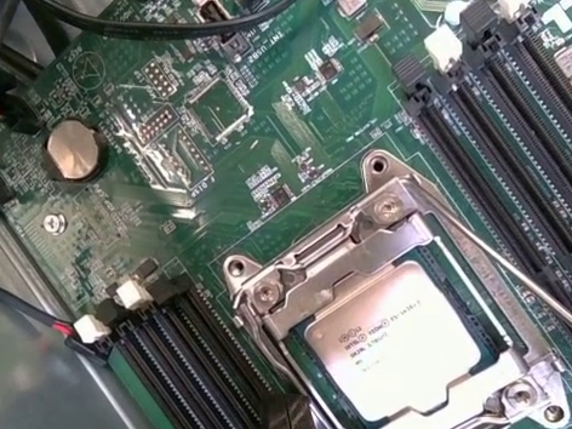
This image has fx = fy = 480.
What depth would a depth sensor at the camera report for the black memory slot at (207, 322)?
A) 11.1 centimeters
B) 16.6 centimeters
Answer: B) 16.6 centimeters
